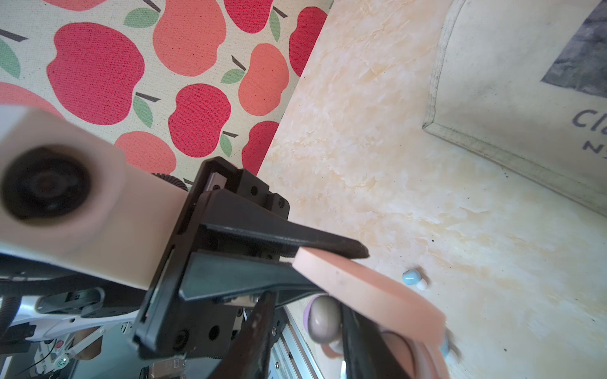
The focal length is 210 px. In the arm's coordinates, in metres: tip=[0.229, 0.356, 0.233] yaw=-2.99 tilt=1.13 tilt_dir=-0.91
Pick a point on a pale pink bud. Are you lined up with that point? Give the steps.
Pale pink bud: pixel (323, 319)
Spot straight below the gripper: (307, 303)
Error right in the picture ≈ 0.011 m
Error up in the picture ≈ -0.005 m
Picture right, in the arm's axes = (cos(yaw), sin(yaw)) = (cos(-2.99), sin(-2.99)) = (-0.989, -0.151)
Picture up, in the arm's axes = (-sin(yaw), cos(yaw)) = (0.151, -0.989)
Move = error right × picture right + error up × picture up = 0.011 × (-0.989, -0.151) + (-0.005) × (0.151, -0.989) = (-0.012, 0.003) m
Goal = tip + move = (0.229, 0.356) + (-0.012, 0.003) = (0.217, 0.359) m
Distance to move = √((-0.012)² + 0.003²) = 0.012 m
Lined up (within 0.02 m)? 0.012 < 0.02, so yes
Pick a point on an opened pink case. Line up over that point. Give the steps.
Opened pink case: pixel (427, 357)
Spot straight below the gripper: (307, 303)
Error right in the picture ≈ 0.043 m
Error up in the picture ≈ -0.014 m
Picture right, in the arm's axes = (cos(yaw), sin(yaw)) = (cos(-2.99), sin(-2.99)) = (-0.989, -0.151)
Picture up, in the arm's axes = (-sin(yaw), cos(yaw)) = (0.151, -0.989)
Move = error right × picture right + error up × picture up = 0.043 × (-0.989, -0.151) + (-0.014) × (0.151, -0.989) = (-0.045, 0.007) m
Goal = tip + move = (0.229, 0.356) + (-0.045, 0.007) = (0.184, 0.363) m
Distance to move = √((-0.045)² + 0.007²) = 0.046 m
Lined up to begin with (within 0.02 m)? 0.046 ≥ 0.02, so no
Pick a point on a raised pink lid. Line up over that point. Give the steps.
Raised pink lid: pixel (378, 296)
Spot straight below the gripper: (307, 303)
Error right in the picture ≈ 0.042 m
Error up in the picture ≈ 0.004 m
Picture right, in the arm's axes = (cos(yaw), sin(yaw)) = (cos(-2.99), sin(-2.99)) = (-0.989, -0.151)
Picture up, in the arm's axes = (-sin(yaw), cos(yaw)) = (0.151, -0.989)
Move = error right × picture right + error up × picture up = 0.042 × (-0.989, -0.151) + 0.004 × (0.151, -0.989) = (-0.041, -0.010) m
Goal = tip + move = (0.229, 0.356) + (-0.041, -0.010) = (0.188, 0.346) m
Distance to move = √((-0.041)² + (-0.010)²) = 0.042 m
Lined up to begin with (within 0.02 m)? 0.042 ≥ 0.02, so no
